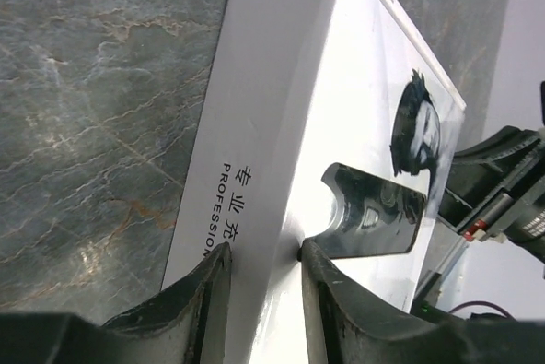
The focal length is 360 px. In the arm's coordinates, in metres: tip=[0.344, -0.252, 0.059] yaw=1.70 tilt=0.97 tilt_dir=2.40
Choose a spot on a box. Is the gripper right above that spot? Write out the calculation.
Box: pixel (339, 119)
Where the gripper would land: (266, 248)
Error right in the image ≈ 0.039 m
Error up in the image ≈ 0.049 m
Image right, in the arm's axes = (cos(yaw), sin(yaw)) = (cos(1.70), sin(1.70)) = (-0.129, 0.992)
Image up, in the arm's axes = (-sin(yaw), cos(yaw)) = (-0.992, -0.129)
Move = error right × image right + error up × image up = 0.039 × (-0.129, 0.992) + 0.049 × (-0.992, -0.129) = (-0.054, 0.032) m
Target = tip + move = (0.344, -0.252) + (-0.054, 0.032) = (0.290, -0.220) m
Distance to move = √((-0.054)² + 0.032²) = 0.063 m
Lined up (within 0.02 m)? 0.063 ≥ 0.02, so no
